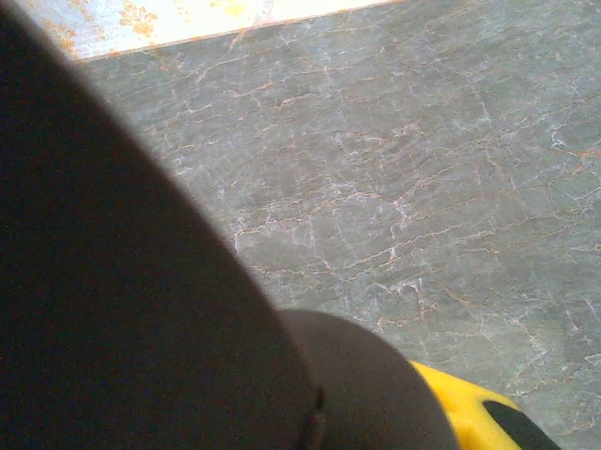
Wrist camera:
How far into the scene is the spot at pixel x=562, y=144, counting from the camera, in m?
0.303 m from the camera.
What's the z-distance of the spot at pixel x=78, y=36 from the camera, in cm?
Roughly 54.6 cm from the viewpoint.
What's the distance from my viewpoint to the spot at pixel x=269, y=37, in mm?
479 mm or so.
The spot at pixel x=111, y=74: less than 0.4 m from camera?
No.
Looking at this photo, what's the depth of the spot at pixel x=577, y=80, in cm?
Approximately 33.0 cm.
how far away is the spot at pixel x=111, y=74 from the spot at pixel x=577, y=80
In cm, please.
Roughly 57.0 cm.
